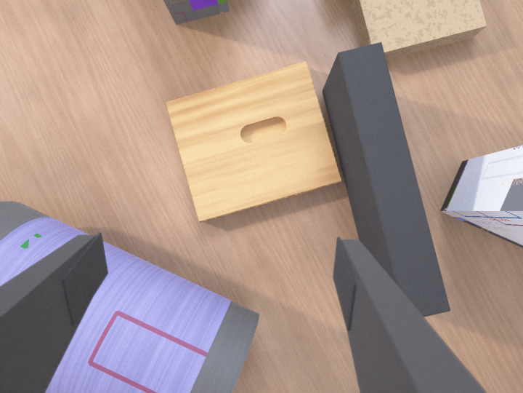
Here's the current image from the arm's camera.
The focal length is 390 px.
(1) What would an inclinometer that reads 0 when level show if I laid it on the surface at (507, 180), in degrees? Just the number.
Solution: 90
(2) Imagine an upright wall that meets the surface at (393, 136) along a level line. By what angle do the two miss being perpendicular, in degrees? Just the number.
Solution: 0
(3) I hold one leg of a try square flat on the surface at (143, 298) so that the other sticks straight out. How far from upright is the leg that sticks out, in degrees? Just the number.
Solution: 49
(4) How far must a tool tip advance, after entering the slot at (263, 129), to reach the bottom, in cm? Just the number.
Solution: 0.4
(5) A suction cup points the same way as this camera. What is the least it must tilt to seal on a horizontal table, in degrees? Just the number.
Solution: 3
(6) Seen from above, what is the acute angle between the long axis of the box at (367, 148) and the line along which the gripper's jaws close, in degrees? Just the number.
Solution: 76
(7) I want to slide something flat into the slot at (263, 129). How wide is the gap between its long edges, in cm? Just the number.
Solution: 1.0
